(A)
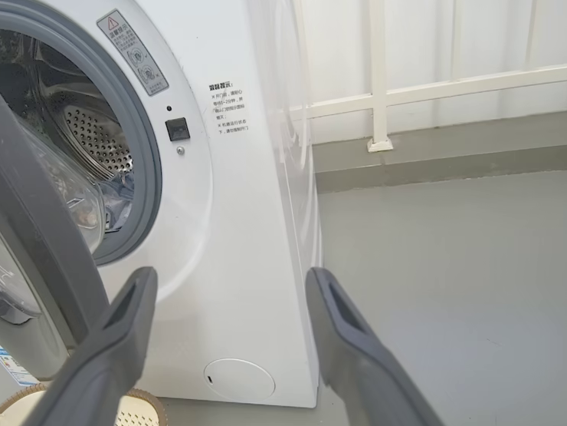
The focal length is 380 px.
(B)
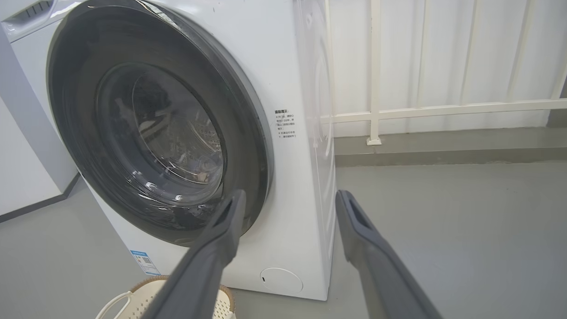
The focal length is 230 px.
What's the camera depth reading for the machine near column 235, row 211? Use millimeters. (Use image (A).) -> 380
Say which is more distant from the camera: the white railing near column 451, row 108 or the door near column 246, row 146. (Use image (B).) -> white railing
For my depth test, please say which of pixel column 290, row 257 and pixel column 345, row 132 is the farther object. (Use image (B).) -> pixel column 345, row 132
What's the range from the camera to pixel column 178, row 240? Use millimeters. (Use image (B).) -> 482
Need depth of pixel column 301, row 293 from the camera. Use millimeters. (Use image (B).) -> 511
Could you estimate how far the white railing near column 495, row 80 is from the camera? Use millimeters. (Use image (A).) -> 1048
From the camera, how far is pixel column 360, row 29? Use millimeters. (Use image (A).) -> 1029
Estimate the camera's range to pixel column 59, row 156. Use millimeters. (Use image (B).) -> 1471
